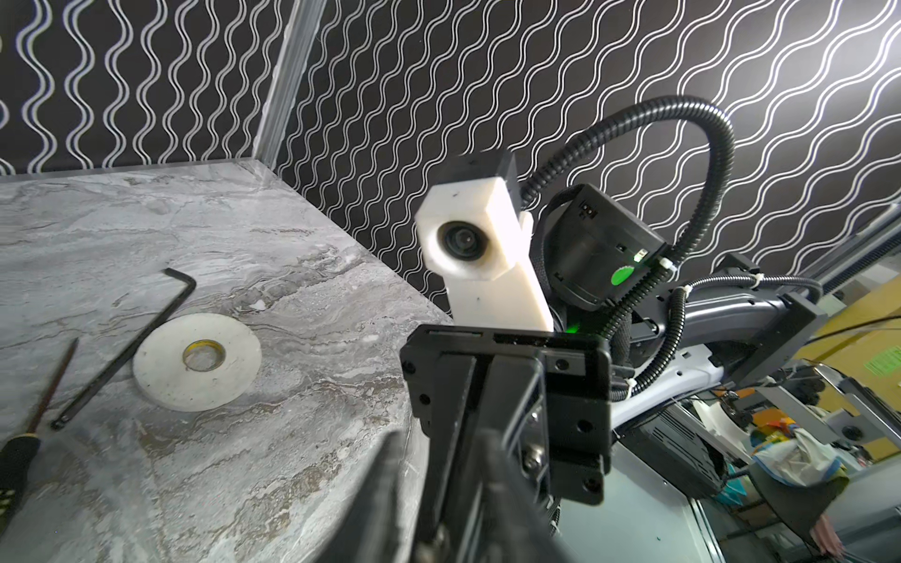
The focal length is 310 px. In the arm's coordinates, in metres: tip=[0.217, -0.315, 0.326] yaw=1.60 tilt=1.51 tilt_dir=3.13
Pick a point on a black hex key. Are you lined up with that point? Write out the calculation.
Black hex key: pixel (127, 351)
Going straight down, the gripper lands at: (440, 445)
Error right in the image ≈ -0.203 m
Error up in the image ≈ 0.193 m
Image right, in the arm's axes = (cos(yaw), sin(yaw)) = (cos(1.60), sin(1.60)) = (-0.029, 1.000)
Image up, in the arm's axes = (-sin(yaw), cos(yaw)) = (-1.000, -0.029)
Move = error right · image right + error up · image up = -0.203 · (-0.029, 1.000) + 0.193 · (-1.000, -0.029) = (-0.187, -0.209) m
Goal = tip + move = (0.217, -0.315) + (-0.187, -0.209) = (0.030, -0.524) m
Distance to move = √((-0.187)² + (-0.209)²) = 0.280 m
Lined up (within 0.02 m)? 0.280 ≥ 0.02, so no
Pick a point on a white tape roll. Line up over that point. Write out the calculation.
White tape roll: pixel (197, 360)
Going straight down, the gripper lands at: (440, 445)
Error right in the image ≈ -0.145 m
Error up in the image ≈ 0.211 m
Image right, in the arm's axes = (cos(yaw), sin(yaw)) = (cos(1.60), sin(1.60)) = (-0.029, 1.000)
Image up, in the arm's axes = (-sin(yaw), cos(yaw)) = (-1.000, -0.029)
Move = error right · image right + error up · image up = -0.145 · (-0.029, 1.000) + 0.211 · (-1.000, -0.029) = (-0.207, -0.151) m
Goal = tip + move = (0.217, -0.315) + (-0.207, -0.151) = (0.010, -0.466) m
Distance to move = √((-0.207)² + (-0.151)²) = 0.256 m
Lined up to begin with (within 0.02 m)? 0.256 ≥ 0.02, so no
